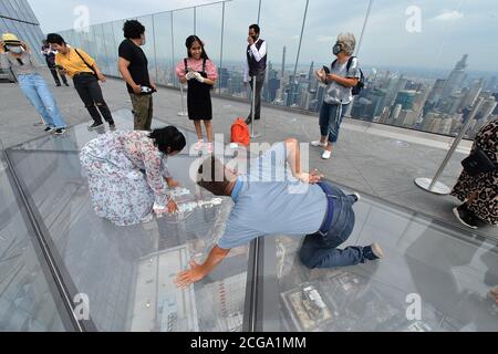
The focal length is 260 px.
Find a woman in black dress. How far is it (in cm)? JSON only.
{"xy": [198, 89], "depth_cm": 356.1}
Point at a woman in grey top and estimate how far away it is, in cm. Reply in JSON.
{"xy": [338, 91], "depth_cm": 323.1}
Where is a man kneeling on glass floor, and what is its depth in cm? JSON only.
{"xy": [281, 212], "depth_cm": 174.1}
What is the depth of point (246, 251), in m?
2.30
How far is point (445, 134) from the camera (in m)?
4.46
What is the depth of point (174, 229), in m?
2.54
